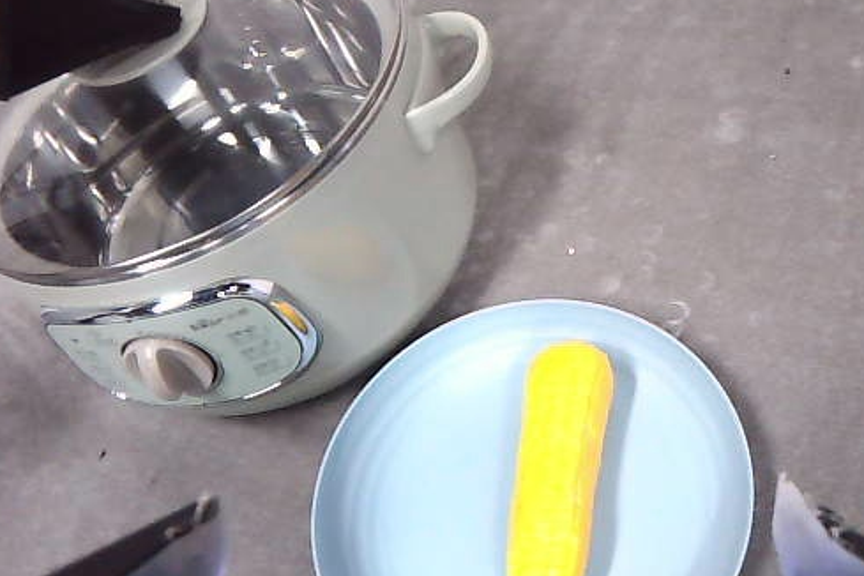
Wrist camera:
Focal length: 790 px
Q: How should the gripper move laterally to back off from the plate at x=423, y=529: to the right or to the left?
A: Right.
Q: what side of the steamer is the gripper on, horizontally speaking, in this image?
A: Right.
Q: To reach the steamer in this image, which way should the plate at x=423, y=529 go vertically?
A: Up.
